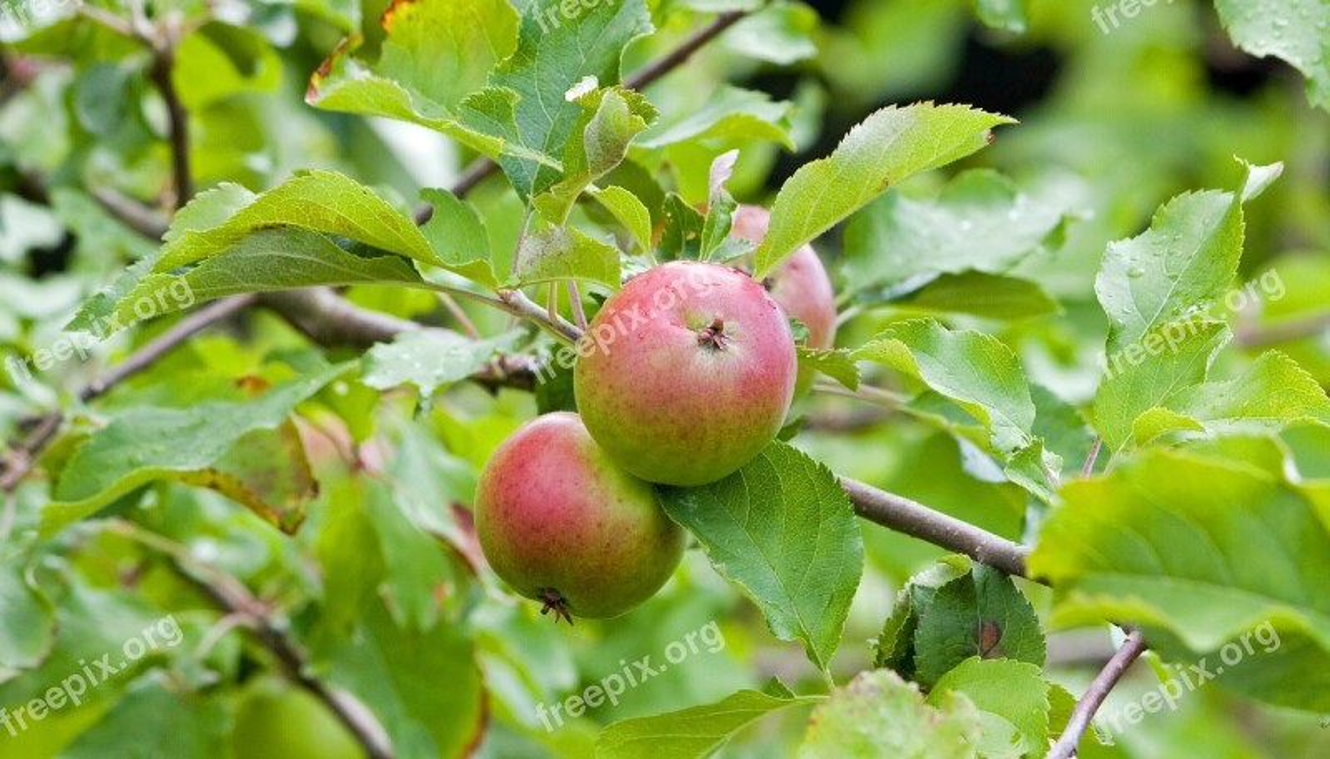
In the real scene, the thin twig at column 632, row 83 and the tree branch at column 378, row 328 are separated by 14.4 centimeters, point to point.
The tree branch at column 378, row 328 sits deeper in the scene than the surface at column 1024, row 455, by 15.5 centimeters.
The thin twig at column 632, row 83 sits 79.0 centimeters from the camera.
